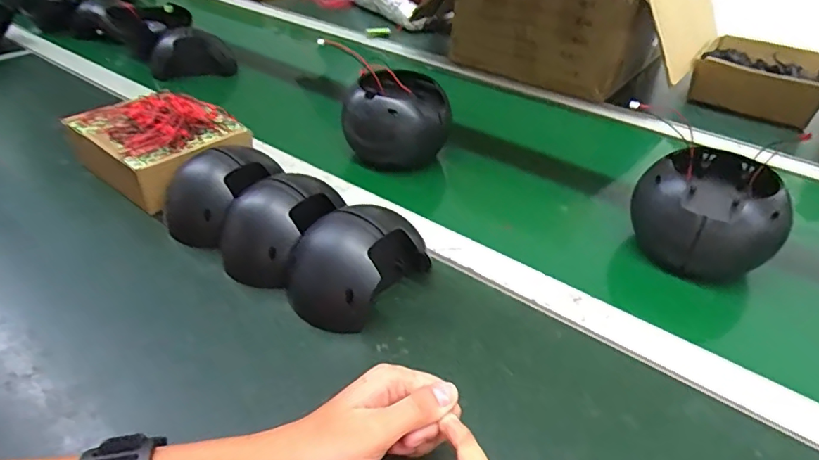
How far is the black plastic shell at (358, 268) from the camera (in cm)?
45.3
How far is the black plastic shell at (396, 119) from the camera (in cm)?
67.1
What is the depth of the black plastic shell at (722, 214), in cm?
51.2
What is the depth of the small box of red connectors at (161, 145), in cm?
58.9
